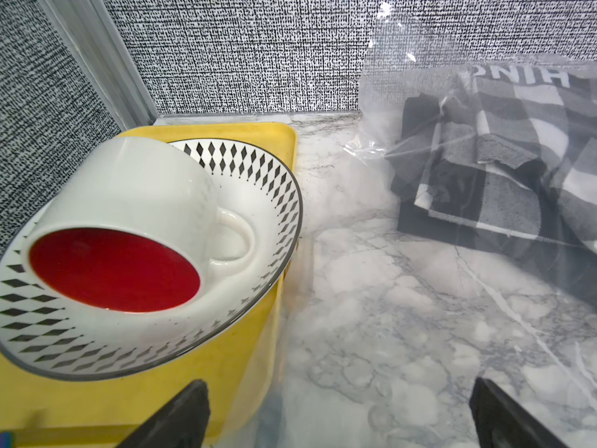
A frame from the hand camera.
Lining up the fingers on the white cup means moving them 11 centimeters left and 4 centimeters up.
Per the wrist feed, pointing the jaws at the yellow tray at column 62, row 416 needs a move down.
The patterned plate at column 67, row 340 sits 17 centimeters from the gripper's fingertips.
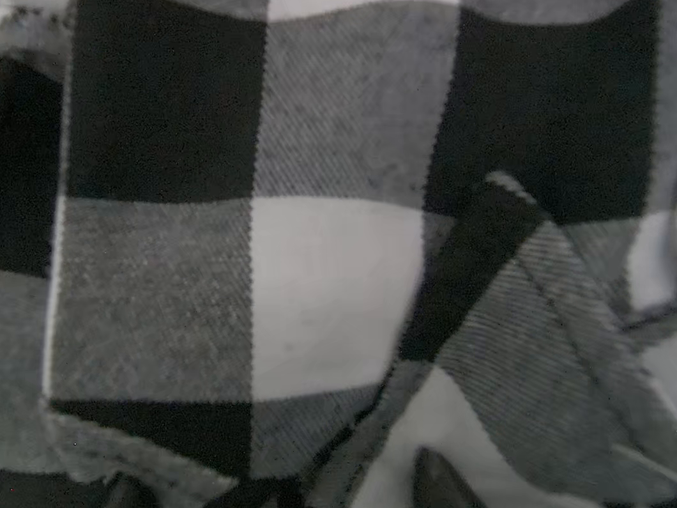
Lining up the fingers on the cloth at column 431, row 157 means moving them 3 centimeters right and 6 centimeters up.
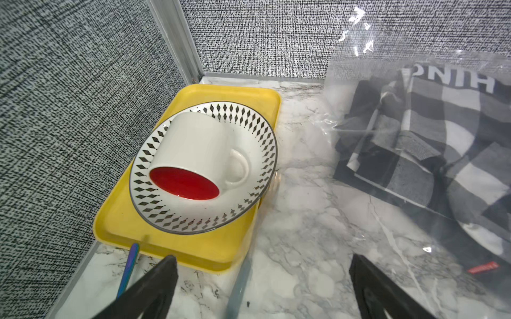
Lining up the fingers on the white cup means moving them 7 centimeters left and 1 centimeter up.
